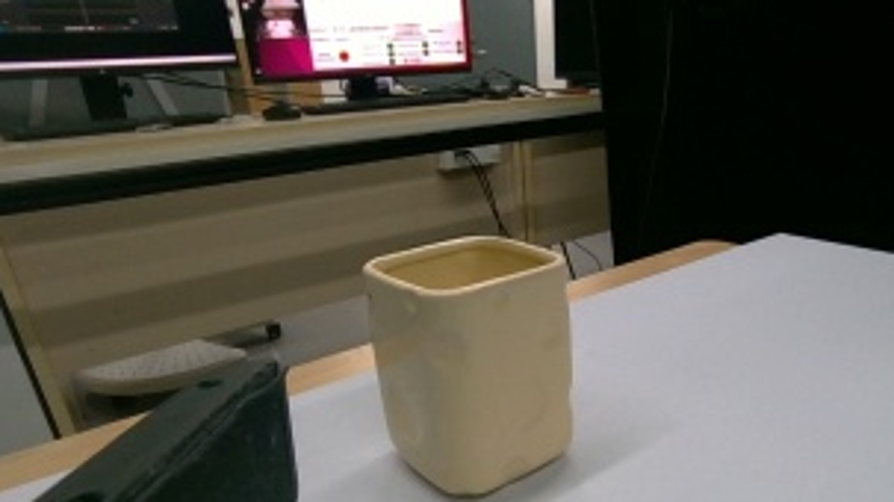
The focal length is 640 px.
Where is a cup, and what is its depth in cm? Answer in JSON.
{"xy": [470, 338], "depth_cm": 27.3}
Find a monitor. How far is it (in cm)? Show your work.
Location: (352, 36)
Endpoints: (246, 44), (467, 44)
Apparent size = 467 - 246 = 221 px
True size ≈ 60.1 cm
Distance = focal length * true size / apparent size = 640 * 60.1 / 221 = 174.0 cm
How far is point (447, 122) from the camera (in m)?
1.401
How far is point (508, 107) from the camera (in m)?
1.545
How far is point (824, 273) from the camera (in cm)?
61.0
